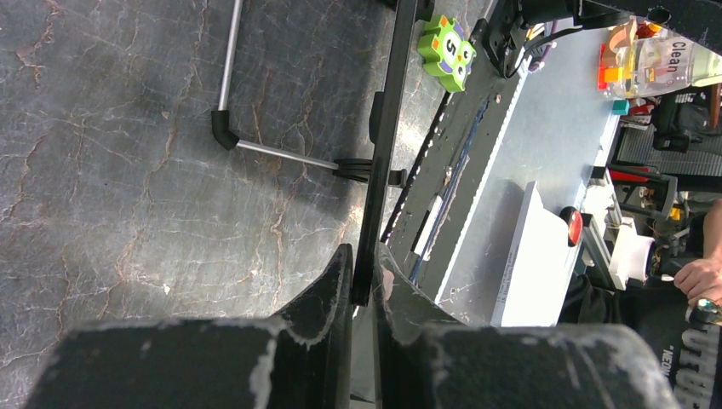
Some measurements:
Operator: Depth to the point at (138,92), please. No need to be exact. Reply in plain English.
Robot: It's roughly 203 mm from the lens.
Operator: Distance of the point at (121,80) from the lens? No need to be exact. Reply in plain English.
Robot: I'd estimate 197 mm.
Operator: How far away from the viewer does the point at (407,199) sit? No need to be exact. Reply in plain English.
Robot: Depth: 376 mm.
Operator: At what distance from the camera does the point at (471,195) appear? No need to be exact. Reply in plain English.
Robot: I'd estimate 456 mm.
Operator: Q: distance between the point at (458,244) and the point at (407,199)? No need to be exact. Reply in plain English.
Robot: I get 116 mm.
